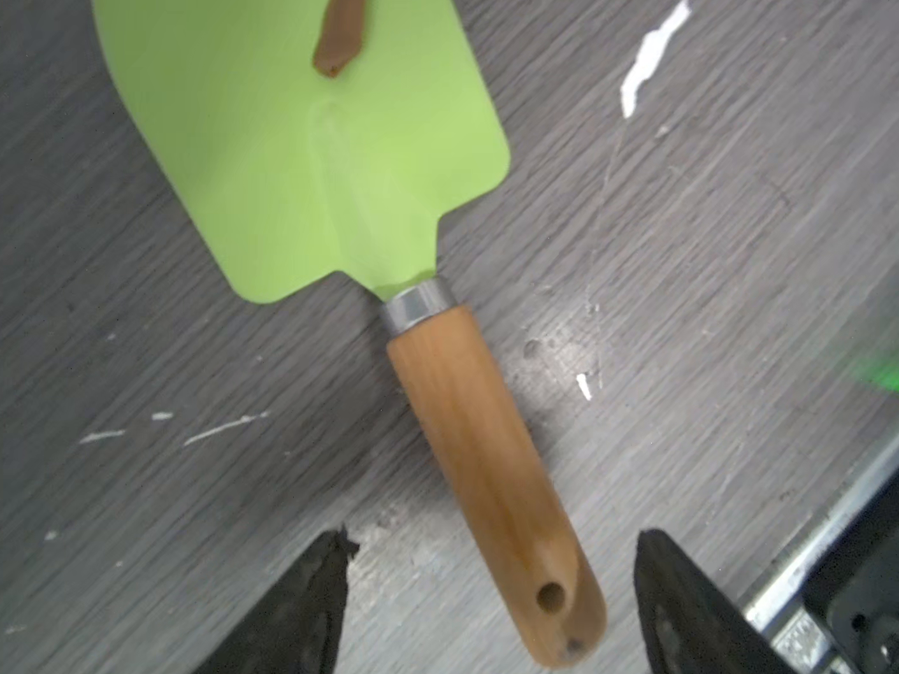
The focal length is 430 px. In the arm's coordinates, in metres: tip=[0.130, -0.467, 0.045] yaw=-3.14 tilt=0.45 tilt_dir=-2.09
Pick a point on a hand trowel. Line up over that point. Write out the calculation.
Hand trowel: pixel (469, 425)
Going straight down, the gripper lands at: (484, 558)
Gap right in the picture ≈ -0.003 m
Gap up in the picture ≈ 0.029 m
Picture right, in the arm's axes = (cos(yaw), sin(yaw)) = (cos(-3.14), sin(-3.14)) = (-1.000, -0.002)
Picture up, in the arm's axes = (-sin(yaw), cos(yaw)) = (0.002, -1.000)
Move = gap right * picture right + gap up * picture up = -0.003 * (-1.000, -0.002) + 0.029 * (0.002, -1.000) = (0.003, -0.029) m
Target = tip + move = (0.130, -0.467) + (0.003, -0.029) = (0.133, -0.496) m
Length of the move = sqrt(0.003^2 + (-0.029)^2) = 0.029 m
Lined up before the move (within 0.02 m)? 0.029 >= 0.02, so no
